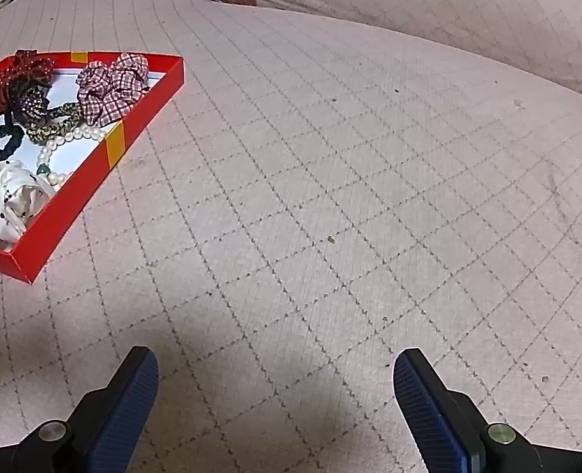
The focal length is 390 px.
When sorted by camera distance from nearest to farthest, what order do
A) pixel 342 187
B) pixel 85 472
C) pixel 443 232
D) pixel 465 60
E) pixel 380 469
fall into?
pixel 85 472 → pixel 380 469 → pixel 443 232 → pixel 342 187 → pixel 465 60

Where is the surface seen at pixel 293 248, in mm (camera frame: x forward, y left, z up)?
(243, -2, -8)

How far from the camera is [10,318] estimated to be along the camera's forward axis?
0.186 m

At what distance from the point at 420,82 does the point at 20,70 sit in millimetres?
452

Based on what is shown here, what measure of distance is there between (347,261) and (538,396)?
5.80 inches

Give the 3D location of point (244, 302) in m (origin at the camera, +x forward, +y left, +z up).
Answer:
(0.214, 0.025, -0.037)

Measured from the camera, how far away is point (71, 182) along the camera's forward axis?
22.6 cm

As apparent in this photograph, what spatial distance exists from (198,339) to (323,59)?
35.5 cm

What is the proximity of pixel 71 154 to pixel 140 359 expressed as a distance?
0.808 ft

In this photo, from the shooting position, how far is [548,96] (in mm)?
447

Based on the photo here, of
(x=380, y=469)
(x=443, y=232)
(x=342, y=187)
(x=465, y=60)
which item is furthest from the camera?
(x=465, y=60)

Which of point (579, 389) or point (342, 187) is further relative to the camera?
point (342, 187)

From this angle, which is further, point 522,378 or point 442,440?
point 522,378

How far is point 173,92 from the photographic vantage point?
34.9 centimetres

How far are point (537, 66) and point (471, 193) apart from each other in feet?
1.354

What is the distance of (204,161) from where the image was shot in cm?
29.1

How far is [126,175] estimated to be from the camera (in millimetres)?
275

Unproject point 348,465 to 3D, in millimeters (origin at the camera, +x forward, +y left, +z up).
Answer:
(160, -28, -106)

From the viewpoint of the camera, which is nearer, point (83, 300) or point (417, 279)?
point (83, 300)

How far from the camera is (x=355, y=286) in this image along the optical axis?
0.229 m

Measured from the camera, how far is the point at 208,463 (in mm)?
155

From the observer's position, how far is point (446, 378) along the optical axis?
192 millimetres

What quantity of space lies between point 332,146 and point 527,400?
23.7 centimetres
